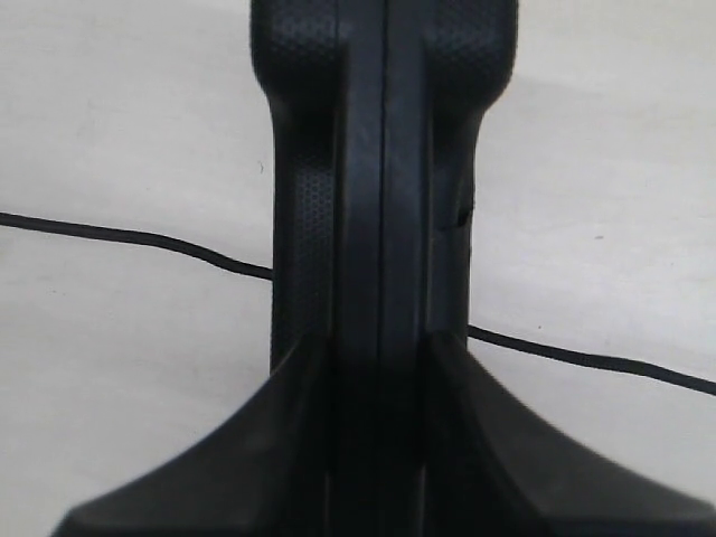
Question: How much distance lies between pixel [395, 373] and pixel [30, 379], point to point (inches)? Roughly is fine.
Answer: about 13 inches

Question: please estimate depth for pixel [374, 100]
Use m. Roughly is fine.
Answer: about 0.11 meters

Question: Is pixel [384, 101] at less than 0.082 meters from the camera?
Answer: no

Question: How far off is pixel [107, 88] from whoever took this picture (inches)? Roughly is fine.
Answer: about 14 inches

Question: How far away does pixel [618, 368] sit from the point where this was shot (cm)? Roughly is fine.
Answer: about 33 centimeters

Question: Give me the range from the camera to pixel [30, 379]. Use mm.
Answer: about 343 millimeters

